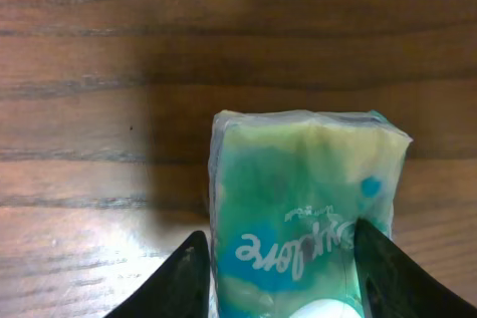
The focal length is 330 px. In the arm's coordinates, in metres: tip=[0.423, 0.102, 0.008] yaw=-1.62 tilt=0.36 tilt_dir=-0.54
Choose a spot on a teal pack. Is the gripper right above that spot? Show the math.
Teal pack: pixel (306, 166)
Spot straight below the gripper: (270, 255)
Offset right in the picture ≈ 0.008 m
Offset up in the picture ≈ 0.027 m
Picture right, in the arm's axes = (cos(yaw), sin(yaw)) = (cos(-1.62), sin(-1.62)) = (-0.049, -0.999)
Picture up, in the arm's axes = (-sin(yaw), cos(yaw)) = (0.999, -0.049)
Move = offset right × picture right + offset up × picture up = 0.008 × (-0.049, -0.999) + 0.027 × (0.999, -0.049) = (0.027, -0.009) m
Target = tip + move = (0.423, 0.102) + (0.027, -0.009) = (0.450, 0.093) m
Distance to move = √(0.027² + (-0.009)²) = 0.028 m
Lined up (within 0.02 m)? 0.028 ≥ 0.02, so no
